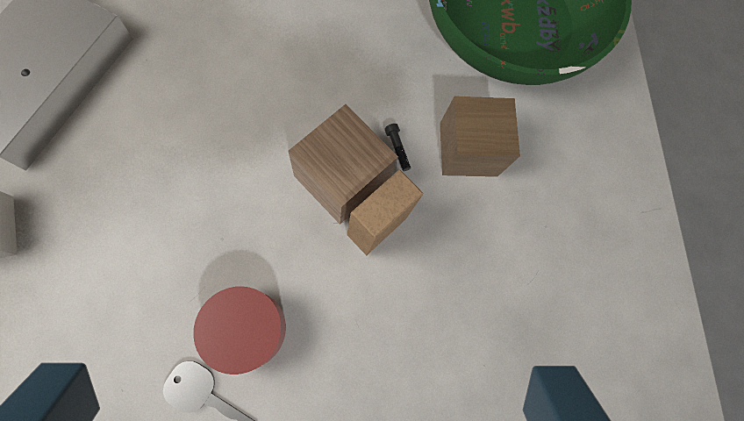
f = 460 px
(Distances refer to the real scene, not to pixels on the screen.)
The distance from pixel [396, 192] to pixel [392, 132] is 7.5 centimeters.
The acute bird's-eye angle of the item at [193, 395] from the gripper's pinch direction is 30°.
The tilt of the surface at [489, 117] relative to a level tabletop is 0°.
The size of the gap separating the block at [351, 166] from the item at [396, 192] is 0.8 centimeters.
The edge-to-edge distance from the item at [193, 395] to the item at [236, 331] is 0.7 centimeters.
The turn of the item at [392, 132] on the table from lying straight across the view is 71°.
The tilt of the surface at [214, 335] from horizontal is 0°.
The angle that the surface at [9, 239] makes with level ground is 90°.
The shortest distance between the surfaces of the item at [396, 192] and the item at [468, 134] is 3.8 centimeters.
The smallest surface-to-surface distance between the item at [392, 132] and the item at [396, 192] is 2.0 centimeters.
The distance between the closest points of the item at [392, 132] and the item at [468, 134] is 2.1 centimeters.
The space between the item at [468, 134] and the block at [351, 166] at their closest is 3.5 centimeters.
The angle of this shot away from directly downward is 15°.
